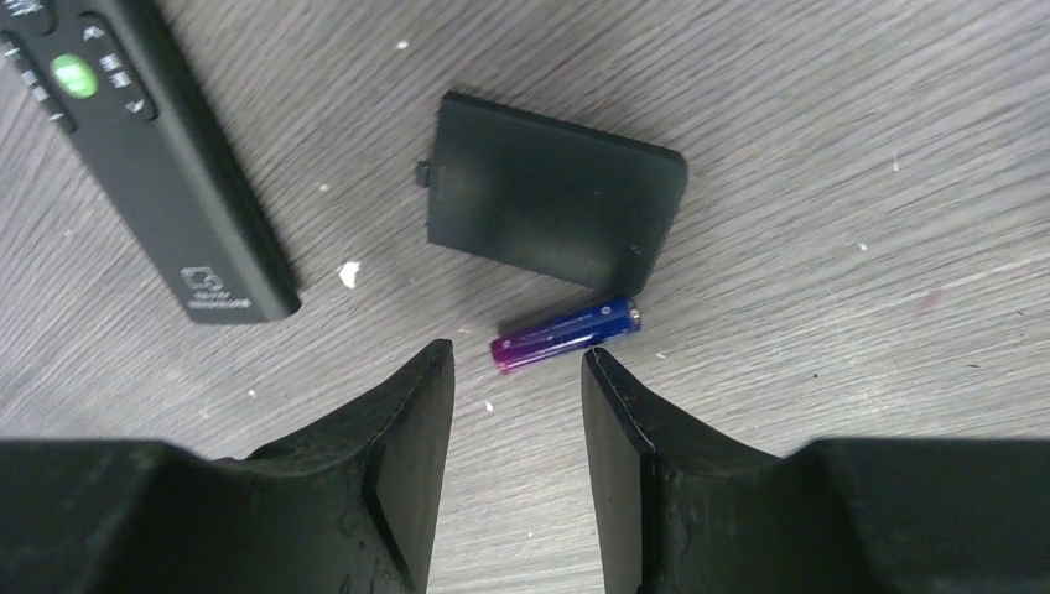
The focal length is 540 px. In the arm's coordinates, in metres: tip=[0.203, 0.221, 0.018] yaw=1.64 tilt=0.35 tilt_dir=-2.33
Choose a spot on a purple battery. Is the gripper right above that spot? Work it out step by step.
Purple battery: at (577, 331)
Where the gripper would land: (518, 355)
Offset right in the picture ≈ 0.016 m
Offset up in the picture ≈ 0.011 m
Picture right, in the arm's axes = (cos(yaw), sin(yaw)) = (cos(1.64), sin(1.64)) = (-0.069, 0.998)
Picture up, in the arm's axes = (-sin(yaw), cos(yaw)) = (-0.998, -0.069)
Move = offset right * picture right + offset up * picture up = 0.016 * (-0.069, 0.998) + 0.011 * (-0.998, -0.069) = (-0.012, 0.015) m
Goal = tip + move = (0.203, 0.221) + (-0.012, 0.015) = (0.191, 0.236) m
Length of the move = sqrt((-0.012)^2 + 0.015^2) = 0.019 m
Lined up (within 0.02 m)? 0.019 < 0.02, so yes
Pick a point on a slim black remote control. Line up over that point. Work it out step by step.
Slim black remote control: at (93, 52)
Where the gripper would land: (518, 355)
Offset right in the picture ≈ -0.092 m
Offset up in the picture ≈ 0.077 m
Picture right, in the arm's axes = (cos(yaw), sin(yaw)) = (cos(1.64), sin(1.64)) = (-0.069, 0.998)
Picture up, in the arm's axes = (-sin(yaw), cos(yaw)) = (-0.998, -0.069)
Move = offset right * picture right + offset up * picture up = -0.092 * (-0.069, 0.998) + 0.077 * (-0.998, -0.069) = (-0.070, -0.097) m
Goal = tip + move = (0.203, 0.221) + (-0.070, -0.097) = (0.133, 0.124) m
Length of the move = sqrt((-0.070)^2 + (-0.097)^2) = 0.120 m
Lined up to begin with (within 0.02 m)? 0.120 >= 0.02, so no
